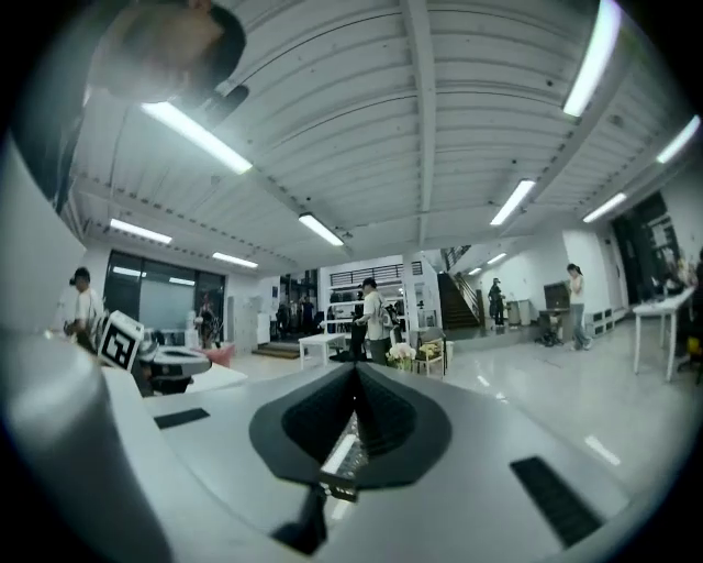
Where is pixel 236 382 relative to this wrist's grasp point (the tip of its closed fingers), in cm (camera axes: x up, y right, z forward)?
(-59.5, -77.1, 74.9)

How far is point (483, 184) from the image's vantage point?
6.320 feet

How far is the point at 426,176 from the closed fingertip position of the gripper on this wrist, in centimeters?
224.4

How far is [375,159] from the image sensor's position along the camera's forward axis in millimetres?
1693

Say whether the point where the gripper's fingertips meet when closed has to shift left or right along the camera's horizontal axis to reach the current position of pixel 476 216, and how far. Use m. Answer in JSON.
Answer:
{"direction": "right", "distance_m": 2.469}

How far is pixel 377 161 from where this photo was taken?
5.627 feet

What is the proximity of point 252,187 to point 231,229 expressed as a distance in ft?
4.566

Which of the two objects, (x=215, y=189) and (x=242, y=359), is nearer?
(x=215, y=189)

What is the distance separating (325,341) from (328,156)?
8.683 ft

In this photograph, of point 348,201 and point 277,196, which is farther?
point 348,201

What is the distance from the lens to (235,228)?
2766mm

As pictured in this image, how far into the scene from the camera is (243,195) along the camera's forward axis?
1.977 meters

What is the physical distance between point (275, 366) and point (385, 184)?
4231mm

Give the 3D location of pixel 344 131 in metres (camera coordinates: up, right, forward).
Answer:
(1.506, -0.110, 1.307)

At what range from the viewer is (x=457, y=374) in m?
2.266

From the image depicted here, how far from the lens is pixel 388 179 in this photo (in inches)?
79.89

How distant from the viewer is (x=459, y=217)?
291.3 cm

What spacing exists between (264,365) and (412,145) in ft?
16.103

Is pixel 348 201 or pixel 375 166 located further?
pixel 348 201

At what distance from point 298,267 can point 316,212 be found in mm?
2581

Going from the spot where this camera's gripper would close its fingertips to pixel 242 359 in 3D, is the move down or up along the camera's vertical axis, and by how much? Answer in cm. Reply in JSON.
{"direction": "down", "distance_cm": 205.1}

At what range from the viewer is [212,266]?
4.074 meters

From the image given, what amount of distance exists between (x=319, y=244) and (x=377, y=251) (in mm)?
1558

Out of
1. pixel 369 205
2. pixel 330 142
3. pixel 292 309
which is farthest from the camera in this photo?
pixel 292 309

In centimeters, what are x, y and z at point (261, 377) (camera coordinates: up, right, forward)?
(-182.2, -180.0, 270.1)

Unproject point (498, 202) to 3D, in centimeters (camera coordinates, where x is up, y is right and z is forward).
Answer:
(147.8, 262.4, 231.7)

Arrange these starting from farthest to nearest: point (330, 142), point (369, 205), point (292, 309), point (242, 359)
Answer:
point (292, 309), point (242, 359), point (369, 205), point (330, 142)
